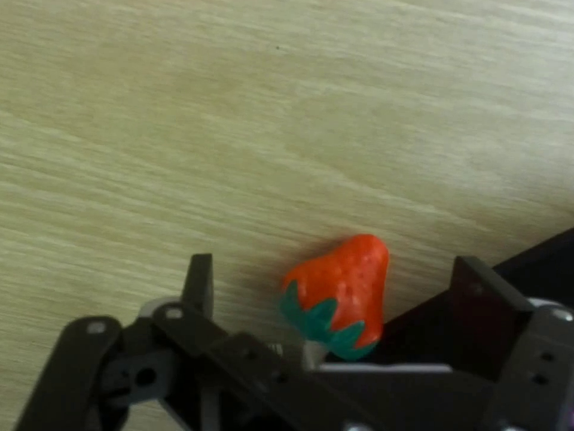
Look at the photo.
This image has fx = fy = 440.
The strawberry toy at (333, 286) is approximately 3.9cm in width.
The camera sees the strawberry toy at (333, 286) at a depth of 16.4cm.
